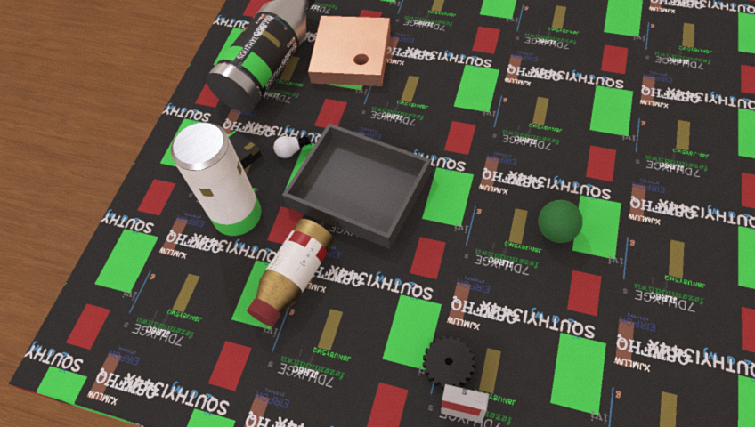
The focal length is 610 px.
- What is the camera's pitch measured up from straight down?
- 30°
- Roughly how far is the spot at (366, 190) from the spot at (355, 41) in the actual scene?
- 20.8 cm
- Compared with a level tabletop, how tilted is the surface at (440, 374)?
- 0°
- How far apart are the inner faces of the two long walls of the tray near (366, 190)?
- 9.5 cm
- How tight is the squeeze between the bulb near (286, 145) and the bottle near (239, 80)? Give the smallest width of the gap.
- 5.4 cm
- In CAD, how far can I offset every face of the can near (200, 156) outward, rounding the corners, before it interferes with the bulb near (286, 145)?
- 5.5 cm
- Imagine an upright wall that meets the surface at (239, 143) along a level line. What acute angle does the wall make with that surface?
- 73°
